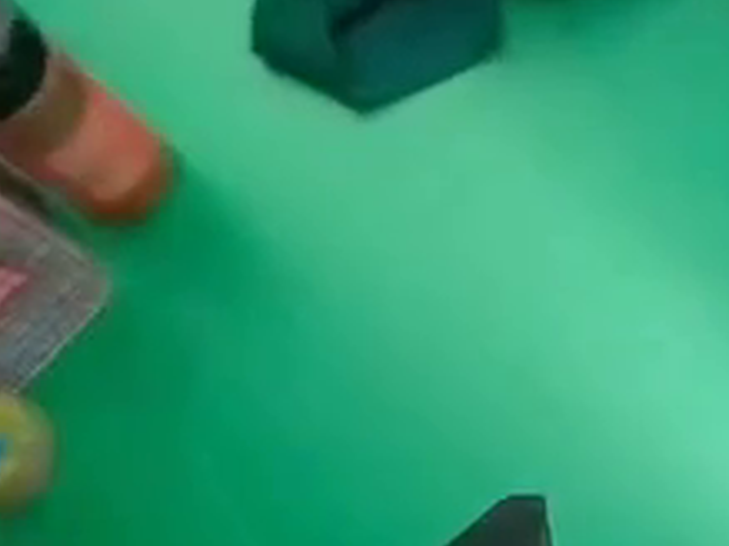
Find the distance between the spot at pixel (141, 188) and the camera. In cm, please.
Around 47.3 cm
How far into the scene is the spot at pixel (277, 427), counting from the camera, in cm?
Around 43.3 cm
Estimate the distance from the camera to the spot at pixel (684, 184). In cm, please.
Around 41.0 cm
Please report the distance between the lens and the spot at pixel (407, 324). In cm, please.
Around 43.0 cm
